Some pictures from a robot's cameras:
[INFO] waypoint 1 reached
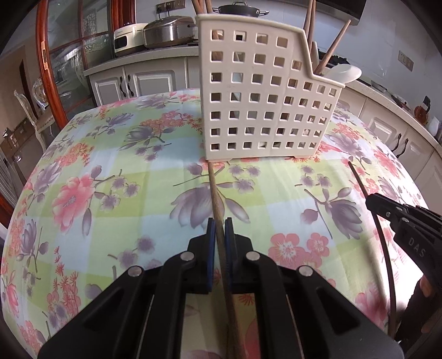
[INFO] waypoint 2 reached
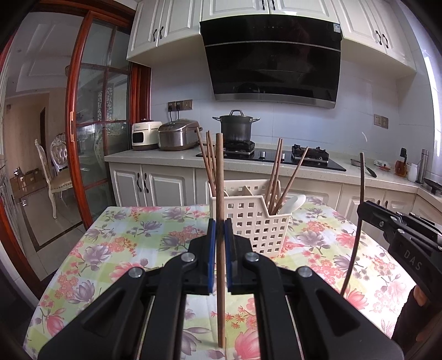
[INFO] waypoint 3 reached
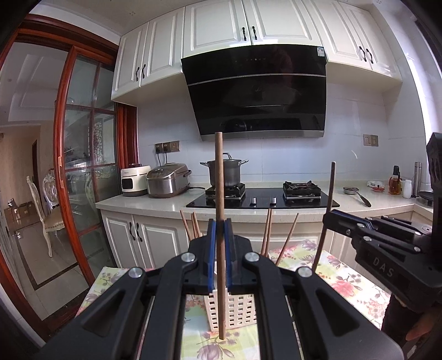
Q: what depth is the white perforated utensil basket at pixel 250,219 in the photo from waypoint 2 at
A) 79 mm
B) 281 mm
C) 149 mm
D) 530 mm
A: B
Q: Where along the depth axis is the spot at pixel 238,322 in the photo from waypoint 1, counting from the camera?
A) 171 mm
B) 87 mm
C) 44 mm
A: B
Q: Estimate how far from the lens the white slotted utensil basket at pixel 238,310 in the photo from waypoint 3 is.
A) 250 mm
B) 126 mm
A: A
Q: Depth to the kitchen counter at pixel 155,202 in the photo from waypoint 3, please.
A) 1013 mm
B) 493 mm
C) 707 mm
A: A
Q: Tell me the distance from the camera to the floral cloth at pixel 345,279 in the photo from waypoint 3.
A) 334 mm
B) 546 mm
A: A
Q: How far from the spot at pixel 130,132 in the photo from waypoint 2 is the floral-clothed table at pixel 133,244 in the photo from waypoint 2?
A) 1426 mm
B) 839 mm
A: A
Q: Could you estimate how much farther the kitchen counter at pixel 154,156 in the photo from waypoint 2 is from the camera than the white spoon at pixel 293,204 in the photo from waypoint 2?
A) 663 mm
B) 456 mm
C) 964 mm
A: A
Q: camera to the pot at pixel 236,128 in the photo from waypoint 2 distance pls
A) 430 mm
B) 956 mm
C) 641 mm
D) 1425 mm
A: B
